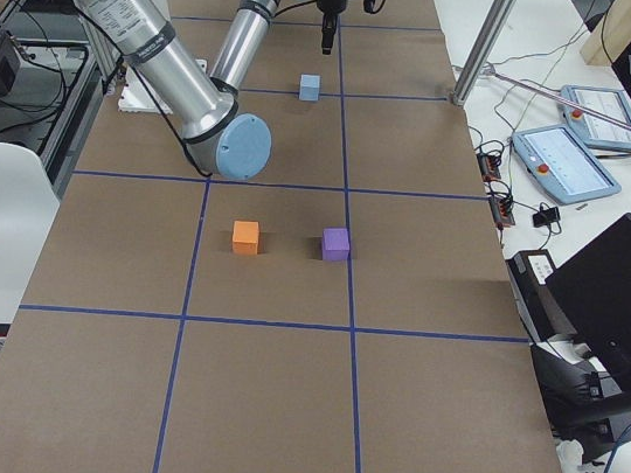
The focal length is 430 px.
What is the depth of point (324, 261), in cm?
110.1
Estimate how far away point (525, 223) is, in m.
1.29
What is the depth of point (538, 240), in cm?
125.4
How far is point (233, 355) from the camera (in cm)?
96.9
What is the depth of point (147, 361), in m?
0.96
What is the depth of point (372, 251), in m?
1.12
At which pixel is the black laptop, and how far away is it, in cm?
(597, 290), 86.9 cm
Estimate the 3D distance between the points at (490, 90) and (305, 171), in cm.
87.4
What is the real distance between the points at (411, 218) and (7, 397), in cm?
104.8
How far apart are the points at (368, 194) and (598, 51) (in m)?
1.23
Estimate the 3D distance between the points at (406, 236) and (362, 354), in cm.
34.3
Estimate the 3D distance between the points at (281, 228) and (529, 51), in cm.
138.2
